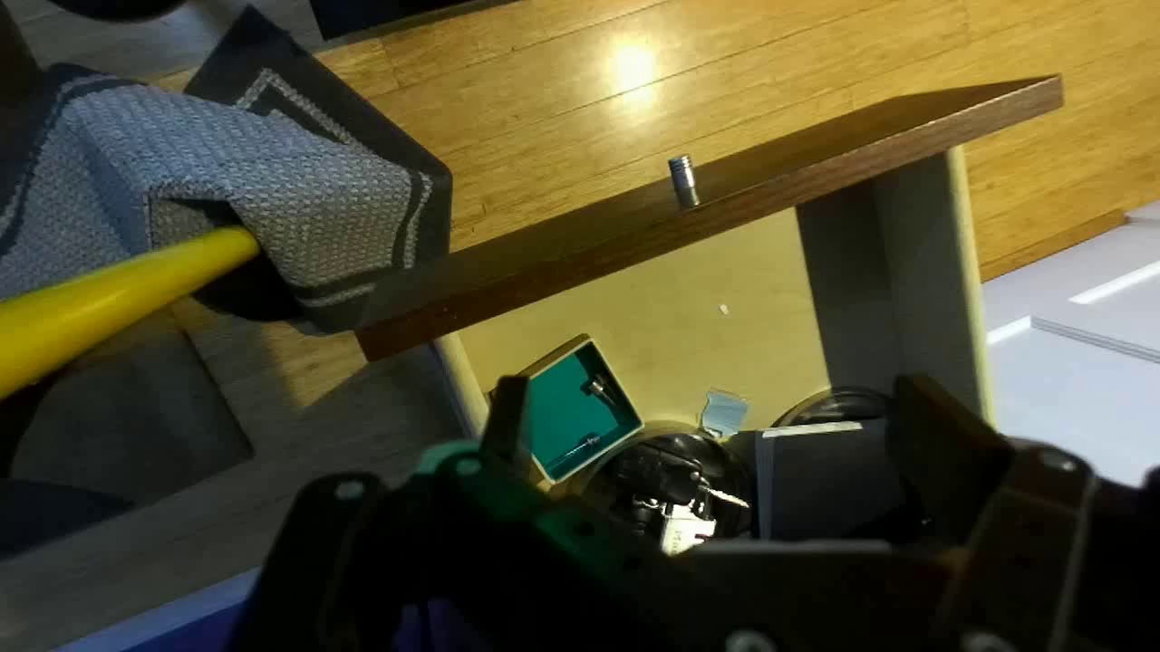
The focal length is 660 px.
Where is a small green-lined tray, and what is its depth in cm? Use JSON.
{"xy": [562, 412], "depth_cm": 41.3}
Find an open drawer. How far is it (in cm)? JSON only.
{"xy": [652, 308], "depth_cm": 42.3}
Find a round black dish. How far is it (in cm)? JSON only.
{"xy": [716, 453], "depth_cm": 45.0}
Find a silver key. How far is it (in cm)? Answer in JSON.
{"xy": [725, 496], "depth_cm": 44.8}
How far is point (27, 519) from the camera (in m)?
1.352
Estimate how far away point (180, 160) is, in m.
1.027
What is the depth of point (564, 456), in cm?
42.0
